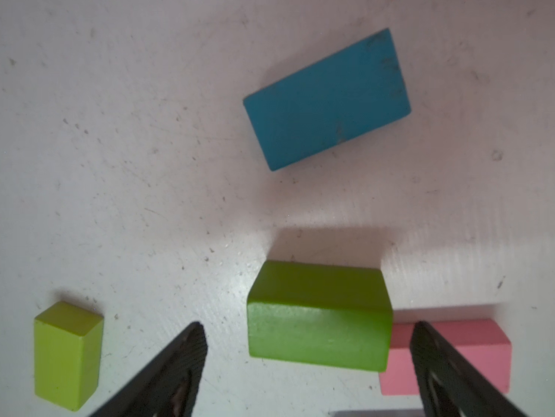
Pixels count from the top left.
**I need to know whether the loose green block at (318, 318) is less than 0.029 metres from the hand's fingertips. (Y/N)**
Y

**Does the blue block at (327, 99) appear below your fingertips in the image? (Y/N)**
N

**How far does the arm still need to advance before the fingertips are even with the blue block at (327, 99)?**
3.9 centimetres

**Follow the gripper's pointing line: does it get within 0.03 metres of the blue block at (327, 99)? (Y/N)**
N

